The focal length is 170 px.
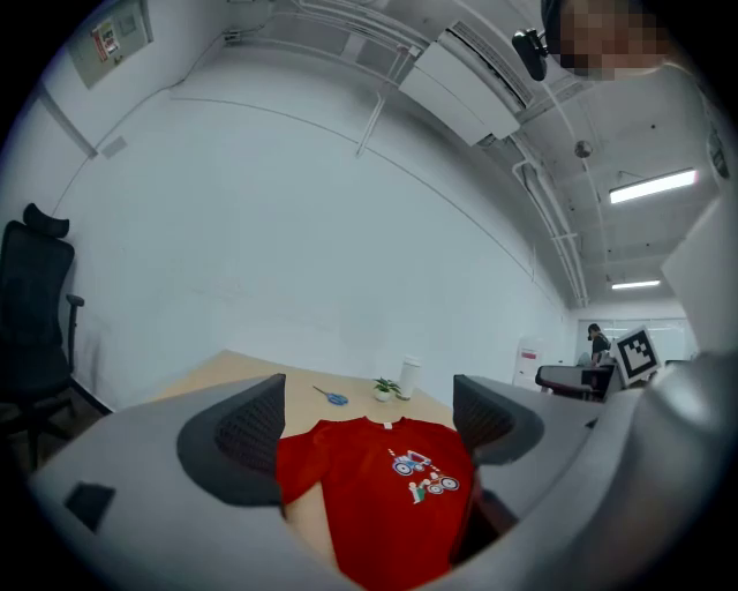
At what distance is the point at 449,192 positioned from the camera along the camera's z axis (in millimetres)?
1278

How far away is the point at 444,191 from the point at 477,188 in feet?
2.093

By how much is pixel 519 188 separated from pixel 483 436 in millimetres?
3144

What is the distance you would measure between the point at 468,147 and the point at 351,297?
2214 millimetres

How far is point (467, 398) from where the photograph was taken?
0.090m

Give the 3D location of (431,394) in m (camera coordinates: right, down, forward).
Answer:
(0.406, 0.680, 1.061)

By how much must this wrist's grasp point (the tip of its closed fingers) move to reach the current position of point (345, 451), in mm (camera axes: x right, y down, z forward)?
(-64, 276, 180)

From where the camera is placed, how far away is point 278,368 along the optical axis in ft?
2.151

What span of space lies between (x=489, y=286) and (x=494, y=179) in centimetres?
154.9

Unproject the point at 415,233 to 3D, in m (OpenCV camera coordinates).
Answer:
(0.282, -0.394, 1.078)

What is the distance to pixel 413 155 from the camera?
3.764ft

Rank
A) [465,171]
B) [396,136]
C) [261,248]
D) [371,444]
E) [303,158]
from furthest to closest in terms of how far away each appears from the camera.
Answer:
[465,171] > [396,136] > [303,158] > [261,248] > [371,444]

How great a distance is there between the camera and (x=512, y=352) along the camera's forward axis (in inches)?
62.56

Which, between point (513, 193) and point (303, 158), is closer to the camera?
point (303, 158)

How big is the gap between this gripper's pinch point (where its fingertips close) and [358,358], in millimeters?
814

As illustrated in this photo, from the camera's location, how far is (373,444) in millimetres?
336

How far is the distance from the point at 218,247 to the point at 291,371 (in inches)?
25.42

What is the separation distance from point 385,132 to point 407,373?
1637mm

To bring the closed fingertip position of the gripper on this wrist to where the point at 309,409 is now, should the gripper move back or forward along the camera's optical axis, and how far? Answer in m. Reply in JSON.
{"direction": "forward", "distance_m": 0.330}

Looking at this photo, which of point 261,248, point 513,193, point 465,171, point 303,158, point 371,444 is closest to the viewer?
point 371,444

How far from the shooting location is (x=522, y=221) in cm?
200.5

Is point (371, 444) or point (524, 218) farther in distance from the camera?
point (524, 218)

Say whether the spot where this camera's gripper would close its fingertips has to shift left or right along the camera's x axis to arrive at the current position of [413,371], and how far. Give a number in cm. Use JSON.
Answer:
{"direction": "right", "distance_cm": 17.0}

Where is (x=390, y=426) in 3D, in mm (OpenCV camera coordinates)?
(53, 382, 433)

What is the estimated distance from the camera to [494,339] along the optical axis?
4.635 ft

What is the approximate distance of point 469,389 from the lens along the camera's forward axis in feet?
0.289

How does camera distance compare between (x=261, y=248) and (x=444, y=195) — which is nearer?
(x=261, y=248)
